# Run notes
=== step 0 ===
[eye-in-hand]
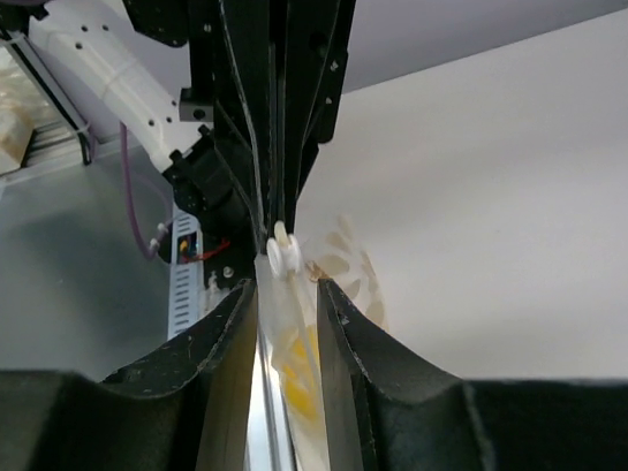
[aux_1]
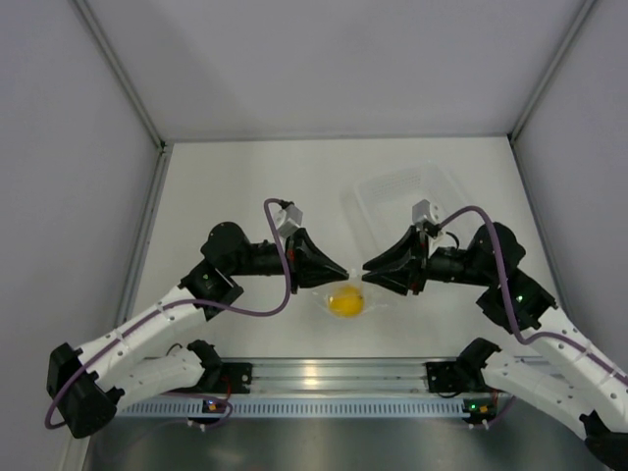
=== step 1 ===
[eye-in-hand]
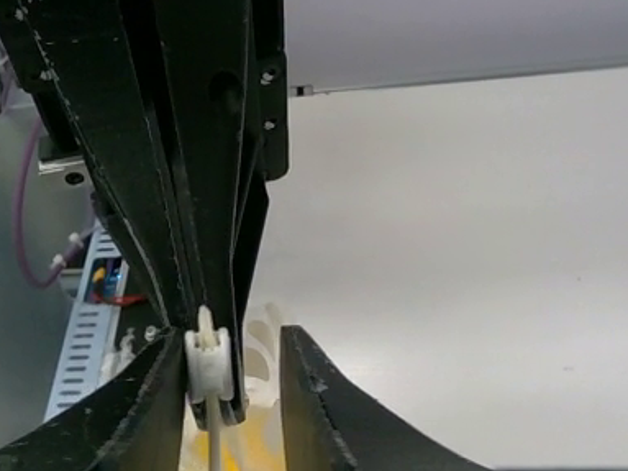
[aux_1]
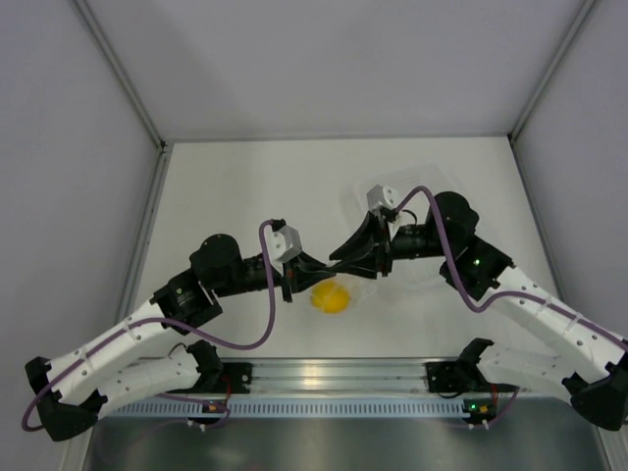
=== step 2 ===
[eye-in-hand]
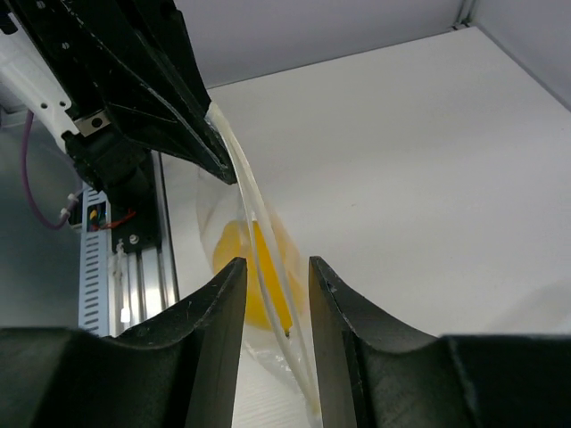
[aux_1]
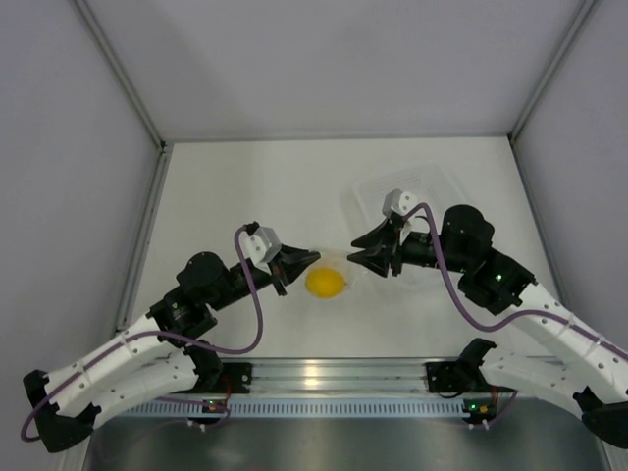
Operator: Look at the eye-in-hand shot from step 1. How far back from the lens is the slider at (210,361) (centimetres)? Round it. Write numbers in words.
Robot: Fifteen centimetres
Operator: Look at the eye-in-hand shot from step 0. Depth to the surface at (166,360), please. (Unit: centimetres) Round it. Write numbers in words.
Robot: Eight centimetres
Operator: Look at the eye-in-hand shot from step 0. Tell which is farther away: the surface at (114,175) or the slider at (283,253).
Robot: The surface at (114,175)
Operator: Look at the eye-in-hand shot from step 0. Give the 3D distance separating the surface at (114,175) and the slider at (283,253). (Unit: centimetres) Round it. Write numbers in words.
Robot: Sixty-nine centimetres
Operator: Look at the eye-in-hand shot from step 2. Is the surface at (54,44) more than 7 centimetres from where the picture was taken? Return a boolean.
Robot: True
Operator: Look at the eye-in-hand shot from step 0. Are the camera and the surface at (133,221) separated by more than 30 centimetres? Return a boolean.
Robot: True
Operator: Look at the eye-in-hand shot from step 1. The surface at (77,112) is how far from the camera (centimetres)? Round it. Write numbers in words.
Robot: Fourteen centimetres
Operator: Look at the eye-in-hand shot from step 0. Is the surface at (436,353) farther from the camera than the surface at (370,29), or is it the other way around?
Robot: The surface at (370,29)
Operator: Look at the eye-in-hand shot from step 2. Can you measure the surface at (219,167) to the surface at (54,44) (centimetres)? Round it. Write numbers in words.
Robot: Nine centimetres
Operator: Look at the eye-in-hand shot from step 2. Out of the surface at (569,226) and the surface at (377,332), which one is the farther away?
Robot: The surface at (569,226)
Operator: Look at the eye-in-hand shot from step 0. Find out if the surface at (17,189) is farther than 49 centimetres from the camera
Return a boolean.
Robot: True
